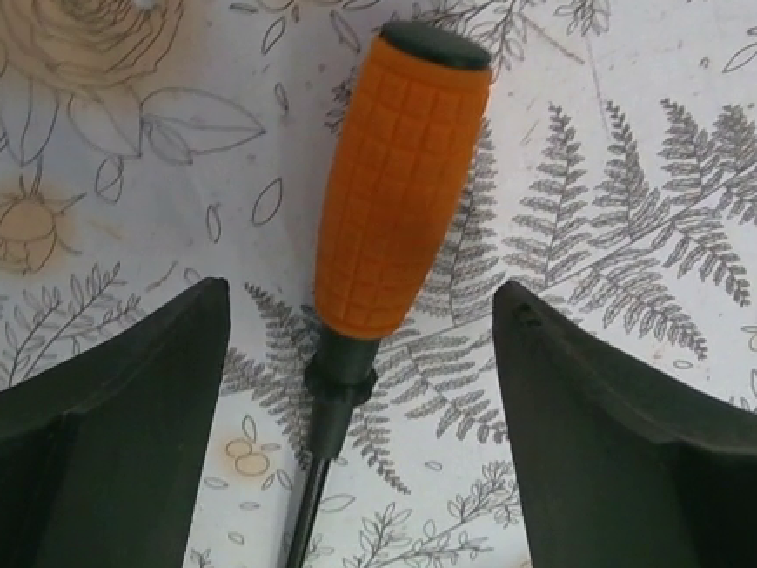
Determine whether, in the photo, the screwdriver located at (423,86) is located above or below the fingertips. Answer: Above
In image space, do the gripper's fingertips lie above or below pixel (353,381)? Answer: Above
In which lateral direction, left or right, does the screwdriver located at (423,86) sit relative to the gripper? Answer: Right
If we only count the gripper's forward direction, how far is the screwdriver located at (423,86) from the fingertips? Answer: 9mm
